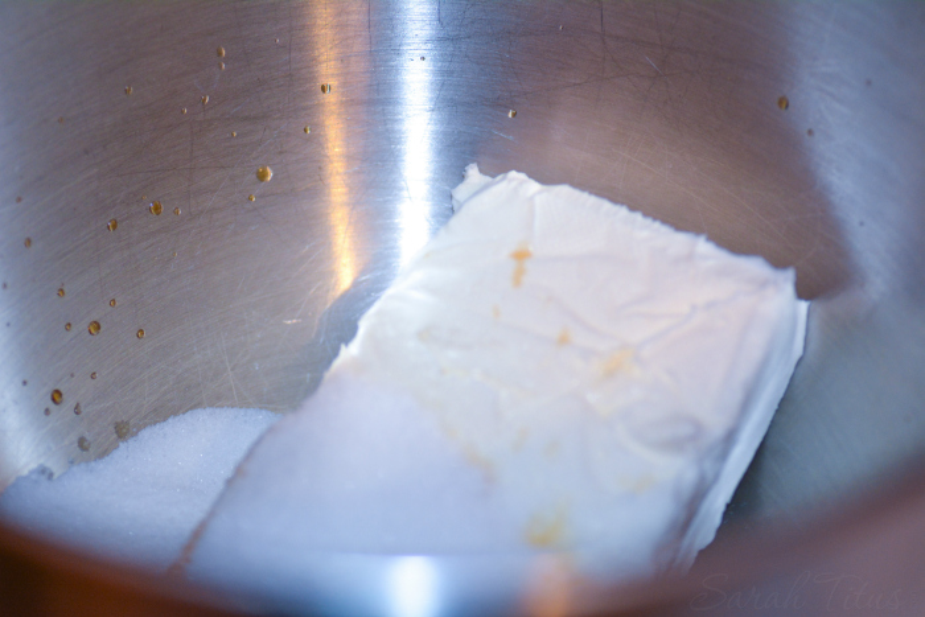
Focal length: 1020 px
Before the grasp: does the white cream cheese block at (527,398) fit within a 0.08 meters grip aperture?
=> yes
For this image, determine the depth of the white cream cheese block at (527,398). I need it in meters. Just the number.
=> 0.155
